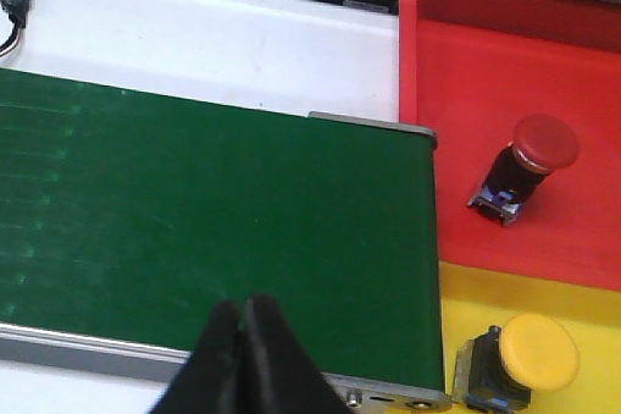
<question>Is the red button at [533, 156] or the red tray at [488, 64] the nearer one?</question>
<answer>the red button</answer>
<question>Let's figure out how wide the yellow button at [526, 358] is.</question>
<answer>3.7 centimeters</answer>
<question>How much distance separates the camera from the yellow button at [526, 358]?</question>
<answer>28.9 centimeters</answer>
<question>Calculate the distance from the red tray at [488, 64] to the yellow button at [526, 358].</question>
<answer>27.7 centimeters</answer>
